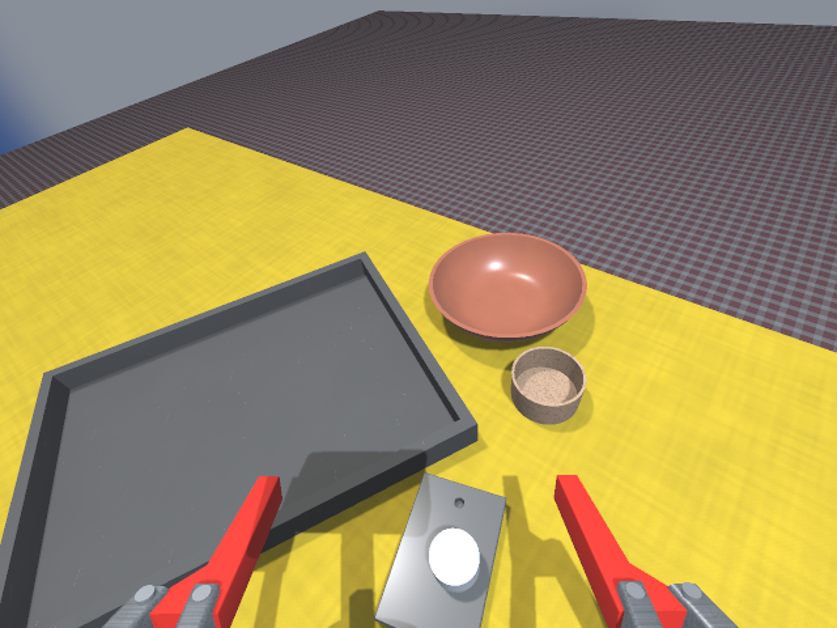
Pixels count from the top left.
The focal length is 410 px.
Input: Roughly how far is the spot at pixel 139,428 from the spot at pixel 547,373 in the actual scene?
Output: 27 cm
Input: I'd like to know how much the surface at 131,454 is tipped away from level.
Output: 0 deg
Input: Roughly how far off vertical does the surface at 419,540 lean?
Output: 90 deg
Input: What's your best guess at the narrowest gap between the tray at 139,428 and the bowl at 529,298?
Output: 2 cm
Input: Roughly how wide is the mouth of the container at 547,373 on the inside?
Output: 4 cm
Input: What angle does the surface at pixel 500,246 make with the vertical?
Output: 31 deg
